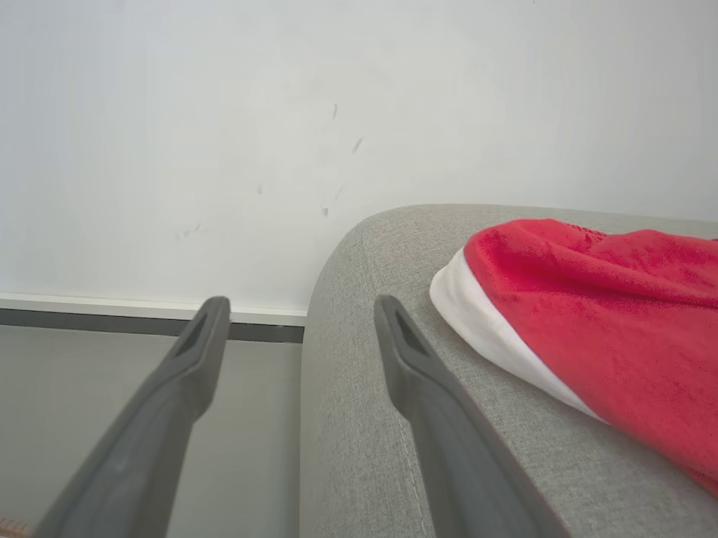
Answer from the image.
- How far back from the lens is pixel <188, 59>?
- 39.0cm.
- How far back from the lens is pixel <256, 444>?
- 45.8cm.
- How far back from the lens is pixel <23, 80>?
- 37.8cm.
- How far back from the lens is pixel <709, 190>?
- 53.0cm.
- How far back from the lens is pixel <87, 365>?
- 50.6cm.
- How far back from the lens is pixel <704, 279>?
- 16.7cm.
